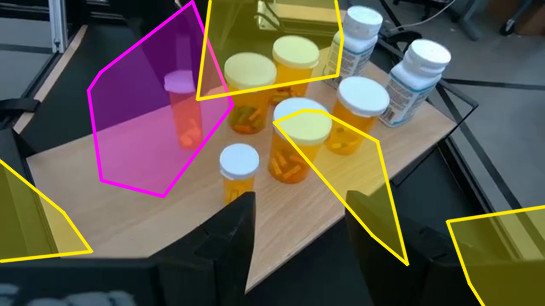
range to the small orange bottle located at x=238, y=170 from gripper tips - 81 millimeters.
